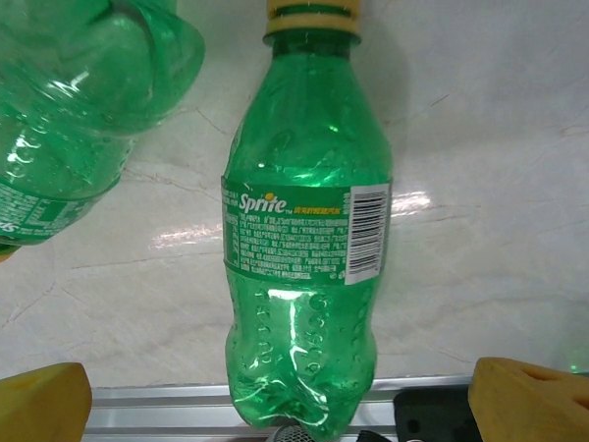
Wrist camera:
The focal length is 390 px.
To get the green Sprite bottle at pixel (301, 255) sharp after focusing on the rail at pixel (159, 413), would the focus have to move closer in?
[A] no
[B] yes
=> [B]
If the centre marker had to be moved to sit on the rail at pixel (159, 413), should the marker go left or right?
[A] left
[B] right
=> [A]
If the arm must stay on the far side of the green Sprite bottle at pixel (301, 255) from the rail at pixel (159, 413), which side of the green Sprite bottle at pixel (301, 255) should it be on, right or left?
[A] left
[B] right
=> [B]
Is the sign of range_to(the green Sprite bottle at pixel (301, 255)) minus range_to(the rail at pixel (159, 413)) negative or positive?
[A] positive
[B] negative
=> [B]
